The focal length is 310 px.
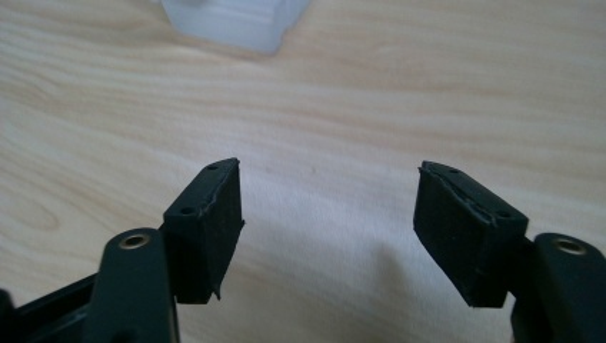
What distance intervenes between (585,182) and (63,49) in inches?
11.29

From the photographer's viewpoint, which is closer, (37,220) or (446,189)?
(446,189)

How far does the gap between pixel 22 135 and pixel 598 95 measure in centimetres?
29.5

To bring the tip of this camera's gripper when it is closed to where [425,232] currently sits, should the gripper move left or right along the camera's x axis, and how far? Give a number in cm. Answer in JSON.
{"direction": "right", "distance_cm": 2.8}

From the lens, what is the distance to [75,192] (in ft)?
0.453

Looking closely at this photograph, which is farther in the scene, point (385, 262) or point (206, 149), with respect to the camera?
point (206, 149)

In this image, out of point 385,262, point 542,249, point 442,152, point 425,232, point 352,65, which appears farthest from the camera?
point 352,65

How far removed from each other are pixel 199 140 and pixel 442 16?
0.557 ft

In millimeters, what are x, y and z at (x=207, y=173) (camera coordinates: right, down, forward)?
(-27, 1, 89)

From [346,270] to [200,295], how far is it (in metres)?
0.061

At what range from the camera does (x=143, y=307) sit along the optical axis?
0.050m

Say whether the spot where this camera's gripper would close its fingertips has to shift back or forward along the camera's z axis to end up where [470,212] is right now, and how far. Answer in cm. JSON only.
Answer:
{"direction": "back", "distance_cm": 4.0}

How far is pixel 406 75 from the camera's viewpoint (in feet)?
0.561

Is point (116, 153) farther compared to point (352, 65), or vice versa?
point (352, 65)

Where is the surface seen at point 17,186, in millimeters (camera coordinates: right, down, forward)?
(-129, 7, 140)

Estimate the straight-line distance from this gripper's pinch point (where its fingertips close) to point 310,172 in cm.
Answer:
2.9

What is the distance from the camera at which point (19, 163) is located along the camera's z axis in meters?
0.146

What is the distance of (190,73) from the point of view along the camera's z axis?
0.176 metres

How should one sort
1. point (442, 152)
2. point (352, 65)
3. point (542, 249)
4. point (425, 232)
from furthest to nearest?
point (352, 65) → point (442, 152) → point (425, 232) → point (542, 249)

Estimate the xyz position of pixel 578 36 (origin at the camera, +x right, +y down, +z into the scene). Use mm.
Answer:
(164, -80, 184)

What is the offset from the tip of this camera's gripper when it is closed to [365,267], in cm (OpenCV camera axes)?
(1.5, 3.0, 0.6)

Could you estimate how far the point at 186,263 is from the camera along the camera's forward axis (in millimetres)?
71

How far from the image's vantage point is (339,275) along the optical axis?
0.384 ft

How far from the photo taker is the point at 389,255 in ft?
0.395

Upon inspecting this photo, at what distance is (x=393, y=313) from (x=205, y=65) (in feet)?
0.520

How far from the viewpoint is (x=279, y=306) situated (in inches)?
4.40
